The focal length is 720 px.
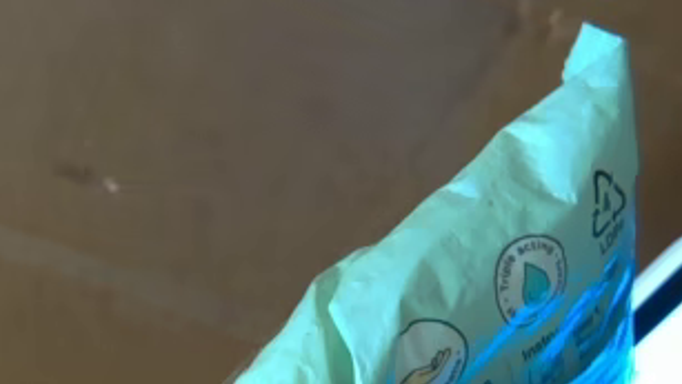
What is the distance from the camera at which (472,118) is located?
0.777 ft

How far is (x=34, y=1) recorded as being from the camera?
20.8 cm

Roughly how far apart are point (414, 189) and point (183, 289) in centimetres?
9.3

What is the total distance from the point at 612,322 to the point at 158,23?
15.5 centimetres

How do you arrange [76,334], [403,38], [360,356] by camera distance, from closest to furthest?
1. [360,356]
2. [403,38]
3. [76,334]

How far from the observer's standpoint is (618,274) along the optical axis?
0.374 ft

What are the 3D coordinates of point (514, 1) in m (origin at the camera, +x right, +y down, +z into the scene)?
(0.049, -0.054, 0.219)

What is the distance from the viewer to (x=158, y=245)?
0.254 metres

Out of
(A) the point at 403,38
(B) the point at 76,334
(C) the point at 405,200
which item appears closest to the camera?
(A) the point at 403,38

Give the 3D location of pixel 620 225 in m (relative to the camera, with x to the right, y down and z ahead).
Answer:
(0.041, 0.005, 0.112)

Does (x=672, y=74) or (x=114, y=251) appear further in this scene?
(x=114, y=251)

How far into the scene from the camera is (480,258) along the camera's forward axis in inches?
3.86

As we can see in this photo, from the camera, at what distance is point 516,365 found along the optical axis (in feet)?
0.337

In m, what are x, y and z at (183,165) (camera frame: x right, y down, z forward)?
(-0.053, -0.009, 0.239)

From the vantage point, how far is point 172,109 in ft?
0.749

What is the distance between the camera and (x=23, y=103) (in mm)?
224

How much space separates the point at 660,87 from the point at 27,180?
205mm

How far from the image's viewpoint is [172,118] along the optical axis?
0.230 m

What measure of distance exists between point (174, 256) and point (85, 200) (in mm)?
37

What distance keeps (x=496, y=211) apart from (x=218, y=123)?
146 mm

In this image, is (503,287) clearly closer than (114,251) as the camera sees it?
Yes

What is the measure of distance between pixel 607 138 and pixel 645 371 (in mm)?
100
